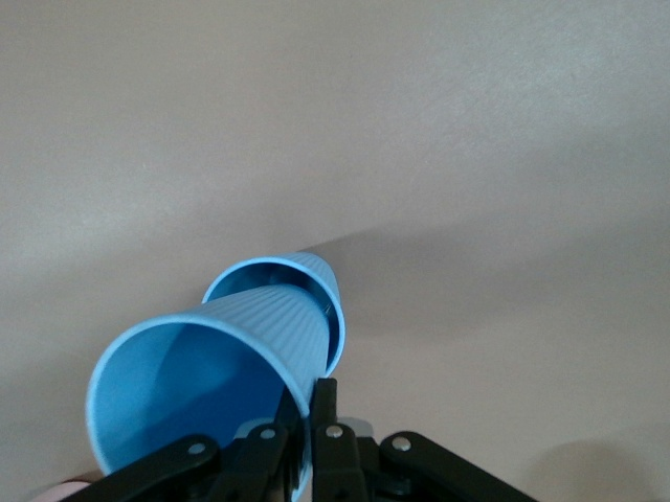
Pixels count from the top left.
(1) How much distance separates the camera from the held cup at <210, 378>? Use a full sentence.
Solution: The depth of the held cup at <210, 378> is 20.0 cm.
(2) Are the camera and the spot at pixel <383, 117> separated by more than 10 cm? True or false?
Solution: true
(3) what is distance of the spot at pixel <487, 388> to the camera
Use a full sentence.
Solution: The camera depth at the spot at pixel <487, 388> is 33.3 cm.
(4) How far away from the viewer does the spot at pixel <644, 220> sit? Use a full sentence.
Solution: The estimated depth of the spot at pixel <644, 220> from the camera is 29.9 cm.
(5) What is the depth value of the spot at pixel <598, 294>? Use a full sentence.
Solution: The spot at pixel <598, 294> has a depth from the camera of 31.1 cm.
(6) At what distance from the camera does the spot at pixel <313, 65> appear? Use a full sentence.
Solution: The spot at pixel <313, 65> sits 30.2 cm from the camera.
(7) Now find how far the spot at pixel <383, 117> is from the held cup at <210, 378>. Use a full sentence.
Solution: Going straight from the held cup at <210, 378> to the spot at pixel <383, 117> covers 21.7 cm.
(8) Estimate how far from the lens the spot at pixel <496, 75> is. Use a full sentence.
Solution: The distance between the lens and the spot at pixel <496, 75> is 29.2 cm.
